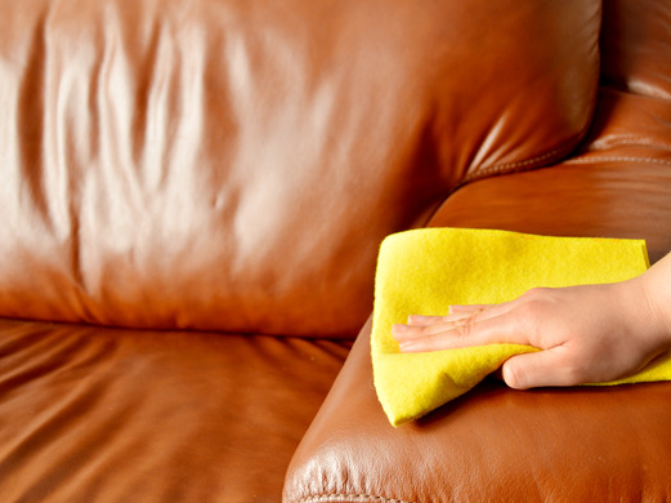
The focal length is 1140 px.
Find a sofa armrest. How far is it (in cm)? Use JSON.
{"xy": [558, 463], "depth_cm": 60.8}
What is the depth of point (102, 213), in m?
1.00
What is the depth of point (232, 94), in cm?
96.3
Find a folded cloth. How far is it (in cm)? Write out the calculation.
Pixel: (479, 283)
Endpoints: (371, 334), (644, 254)
Size in pixels = sqrt((644 - 371)^2 + (334 - 254)^2) = 284 px
Actual size ≈ 18.4 cm
Distance = focal length * actual size / size in pixels = 1140 * 18.4 / 284 = 73.9 cm
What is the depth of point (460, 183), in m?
0.93
